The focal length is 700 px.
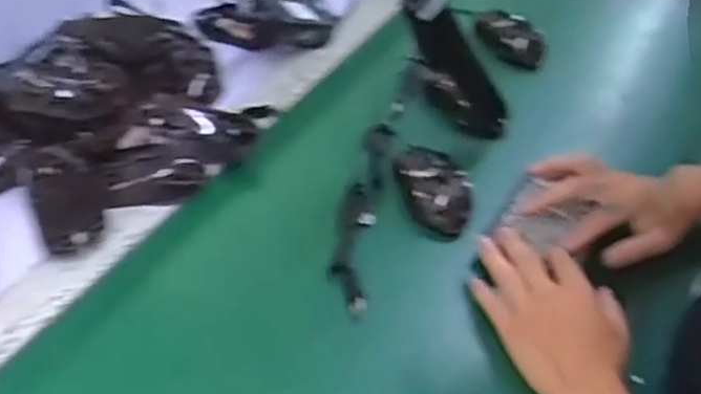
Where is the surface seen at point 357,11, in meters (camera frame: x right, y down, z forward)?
(0.009, -0.254, 0.974)

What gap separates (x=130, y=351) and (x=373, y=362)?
7.57 inches

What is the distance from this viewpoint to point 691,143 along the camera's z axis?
0.86m

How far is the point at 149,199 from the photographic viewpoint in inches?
26.04

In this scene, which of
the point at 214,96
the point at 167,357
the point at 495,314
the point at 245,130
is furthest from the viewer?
the point at 214,96

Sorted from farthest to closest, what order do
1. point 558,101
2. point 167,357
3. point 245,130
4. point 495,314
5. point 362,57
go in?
point 558,101 → point 362,57 → point 245,130 → point 495,314 → point 167,357

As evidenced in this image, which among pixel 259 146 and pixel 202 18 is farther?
pixel 202 18

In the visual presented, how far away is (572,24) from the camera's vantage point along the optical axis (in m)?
1.18

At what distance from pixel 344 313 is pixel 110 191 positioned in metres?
0.25

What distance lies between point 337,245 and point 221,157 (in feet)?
0.52

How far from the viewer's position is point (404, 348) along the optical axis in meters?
0.59

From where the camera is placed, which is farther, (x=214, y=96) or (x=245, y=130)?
(x=214, y=96)

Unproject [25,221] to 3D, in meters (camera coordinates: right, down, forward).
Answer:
(-0.293, 0.022, 0.623)

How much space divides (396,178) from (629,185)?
0.22 meters

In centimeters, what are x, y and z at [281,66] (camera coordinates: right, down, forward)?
(-8.5, -16.2, 87.5)

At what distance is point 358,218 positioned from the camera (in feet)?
2.21

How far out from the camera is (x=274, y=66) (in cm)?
86.9

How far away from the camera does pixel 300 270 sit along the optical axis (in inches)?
23.69

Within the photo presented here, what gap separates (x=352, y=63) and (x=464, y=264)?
0.32m

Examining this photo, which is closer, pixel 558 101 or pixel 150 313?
pixel 150 313

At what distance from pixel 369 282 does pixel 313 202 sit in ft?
0.31

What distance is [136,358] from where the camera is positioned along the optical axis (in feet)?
1.74

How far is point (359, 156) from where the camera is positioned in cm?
73.0
